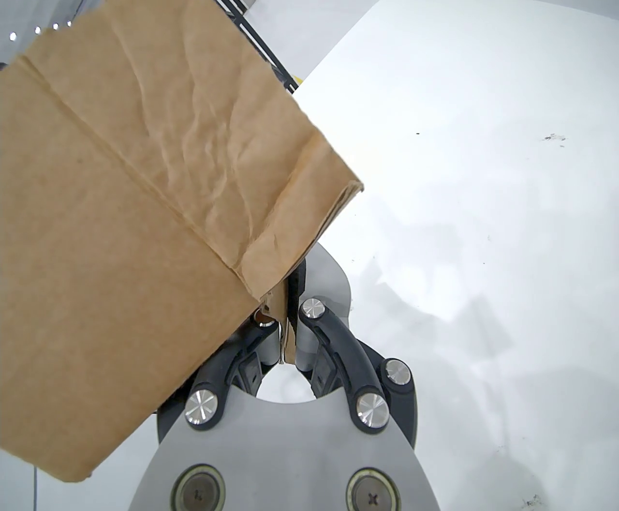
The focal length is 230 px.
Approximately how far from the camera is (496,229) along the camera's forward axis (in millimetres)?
171

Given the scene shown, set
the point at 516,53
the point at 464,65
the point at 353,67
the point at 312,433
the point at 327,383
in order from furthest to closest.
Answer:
the point at 353,67 → the point at 464,65 → the point at 516,53 → the point at 327,383 → the point at 312,433

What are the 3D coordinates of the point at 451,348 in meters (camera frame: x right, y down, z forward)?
(0.124, 0.075, 0.171)

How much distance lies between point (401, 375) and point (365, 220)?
0.680 feet

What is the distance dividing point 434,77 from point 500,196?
16.9cm

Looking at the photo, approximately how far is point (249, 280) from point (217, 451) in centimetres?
4.1

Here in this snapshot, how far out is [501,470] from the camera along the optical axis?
5.08 inches

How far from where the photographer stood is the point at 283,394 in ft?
0.843

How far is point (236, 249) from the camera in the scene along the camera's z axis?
0.067 meters

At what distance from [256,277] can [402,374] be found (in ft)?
0.171

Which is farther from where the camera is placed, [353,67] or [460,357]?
[353,67]

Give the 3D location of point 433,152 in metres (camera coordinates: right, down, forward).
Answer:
(0.144, -0.100, 0.224)

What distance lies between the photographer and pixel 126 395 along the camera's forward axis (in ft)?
0.224

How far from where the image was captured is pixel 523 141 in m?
0.172

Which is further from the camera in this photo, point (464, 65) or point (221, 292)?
point (464, 65)

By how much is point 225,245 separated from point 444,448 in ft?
0.697

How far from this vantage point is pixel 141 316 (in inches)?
2.65

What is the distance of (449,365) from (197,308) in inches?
7.57

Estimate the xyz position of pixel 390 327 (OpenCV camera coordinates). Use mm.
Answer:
(89, 70, 206)

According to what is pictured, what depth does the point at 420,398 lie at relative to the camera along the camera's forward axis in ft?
0.570

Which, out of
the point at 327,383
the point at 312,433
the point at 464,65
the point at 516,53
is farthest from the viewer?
the point at 464,65

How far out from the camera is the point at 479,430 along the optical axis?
144mm

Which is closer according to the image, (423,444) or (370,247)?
(423,444)
